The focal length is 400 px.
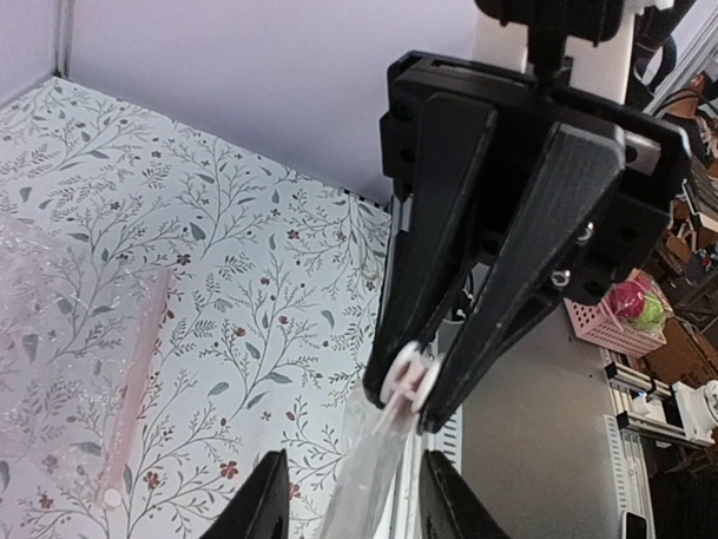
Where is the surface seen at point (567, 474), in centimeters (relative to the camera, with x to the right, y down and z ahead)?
(30.6, 30.1, 48.3)

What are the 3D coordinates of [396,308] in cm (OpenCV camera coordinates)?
(0.8, 0.9, 8.9)

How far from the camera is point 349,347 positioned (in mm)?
478

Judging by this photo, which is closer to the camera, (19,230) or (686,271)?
(19,230)

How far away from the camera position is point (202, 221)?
0.50 m

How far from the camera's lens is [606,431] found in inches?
22.63

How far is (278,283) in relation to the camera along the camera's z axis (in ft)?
1.62

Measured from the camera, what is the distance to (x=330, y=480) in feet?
1.19

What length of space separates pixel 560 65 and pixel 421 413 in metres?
0.10

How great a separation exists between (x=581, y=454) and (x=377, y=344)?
61.6 cm

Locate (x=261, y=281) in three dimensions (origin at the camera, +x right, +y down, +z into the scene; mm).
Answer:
(-120, 15, 485)

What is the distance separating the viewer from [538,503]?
17.11 inches

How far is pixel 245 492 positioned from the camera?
7.2 cm

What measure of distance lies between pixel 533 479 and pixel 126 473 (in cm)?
48.3

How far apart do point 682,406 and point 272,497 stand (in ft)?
3.30

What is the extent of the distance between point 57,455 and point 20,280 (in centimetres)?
20.0

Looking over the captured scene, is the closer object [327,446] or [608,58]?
[608,58]

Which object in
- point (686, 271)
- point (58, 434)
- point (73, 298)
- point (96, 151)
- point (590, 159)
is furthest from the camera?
point (686, 271)

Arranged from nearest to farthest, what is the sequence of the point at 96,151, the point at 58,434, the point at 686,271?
the point at 58,434
the point at 96,151
the point at 686,271

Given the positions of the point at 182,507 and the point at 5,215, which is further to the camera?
the point at 5,215

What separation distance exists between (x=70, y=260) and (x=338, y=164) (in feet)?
1.53

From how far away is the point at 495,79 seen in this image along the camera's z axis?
0.353 feet

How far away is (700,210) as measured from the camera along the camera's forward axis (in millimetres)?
468
